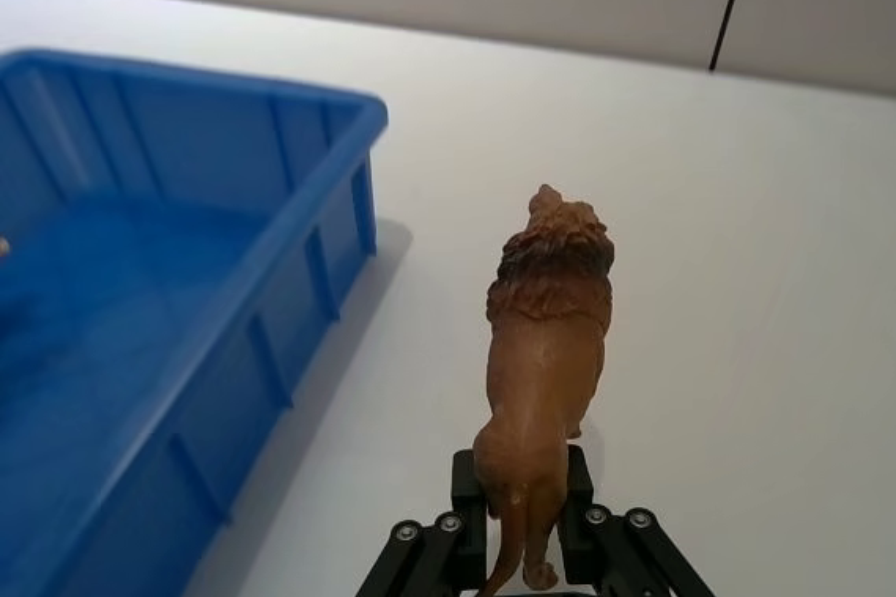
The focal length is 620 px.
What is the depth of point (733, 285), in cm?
30.6
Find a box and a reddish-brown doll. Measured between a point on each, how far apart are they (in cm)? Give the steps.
Box: pixel (158, 292), depth ≈ 27.0 cm
Reddish-brown doll: pixel (544, 348), depth ≈ 15.5 cm
Gap across the image ≈ 16.2 cm
Depth gap = 27.0 - 15.5 = 11.5 cm
Distance = √(gap across the image² + depth gap²) = √(16.2² + 11.5²) = 19.9 cm
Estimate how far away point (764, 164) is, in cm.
38.7
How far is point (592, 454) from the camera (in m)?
0.231
